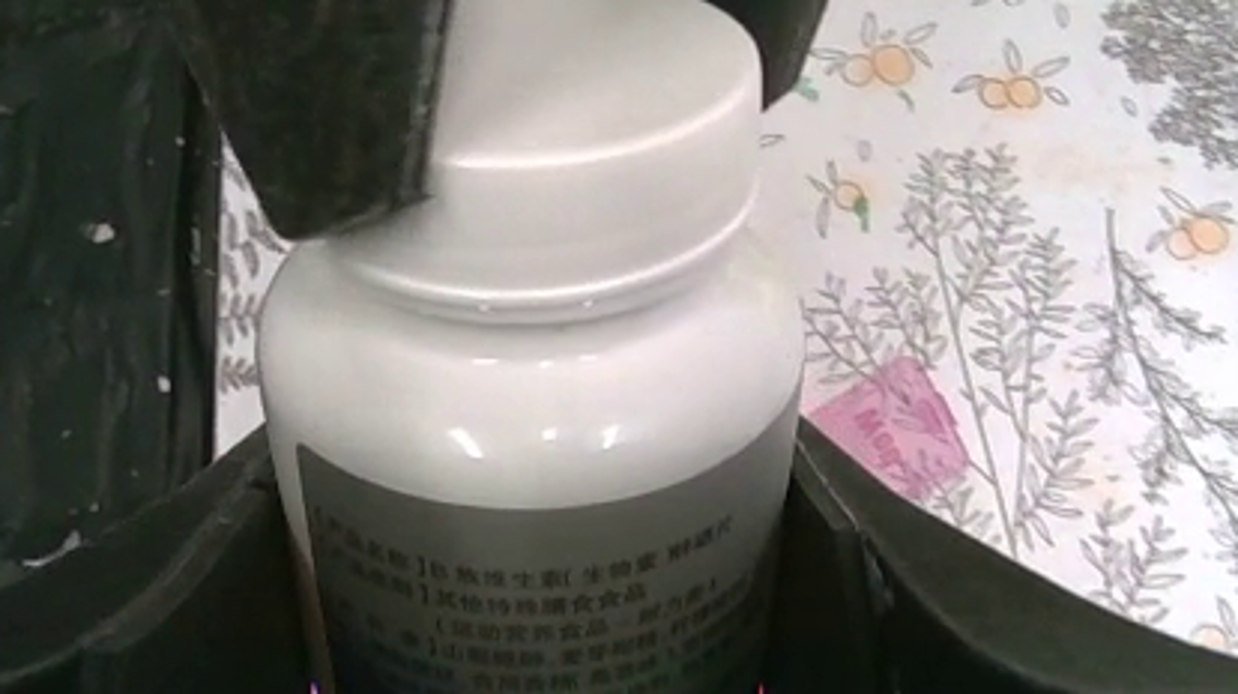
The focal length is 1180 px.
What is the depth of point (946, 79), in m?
0.331
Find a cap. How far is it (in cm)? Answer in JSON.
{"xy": [596, 121], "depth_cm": 8.5}
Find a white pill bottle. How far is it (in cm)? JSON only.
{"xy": [530, 381], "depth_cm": 8.9}
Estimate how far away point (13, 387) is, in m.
0.332
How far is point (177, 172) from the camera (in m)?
0.350
